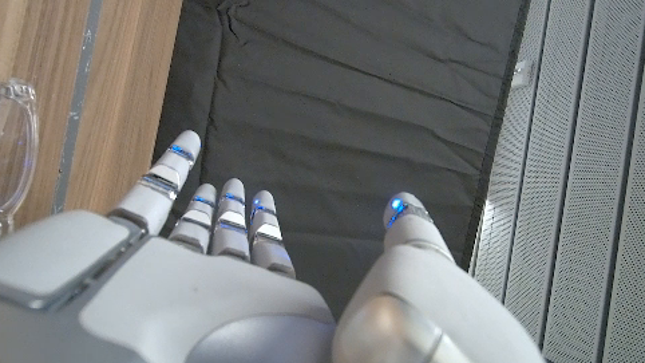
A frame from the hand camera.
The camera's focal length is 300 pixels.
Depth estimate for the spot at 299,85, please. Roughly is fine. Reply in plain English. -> In this image, the depth of the spot at 299,85 is roughly 66 cm.
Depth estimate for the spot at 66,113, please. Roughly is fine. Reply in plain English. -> In this image, the depth of the spot at 66,113 is roughly 21 cm.
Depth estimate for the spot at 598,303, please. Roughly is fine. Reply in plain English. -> In this image, the depth of the spot at 598,303 is roughly 122 cm.
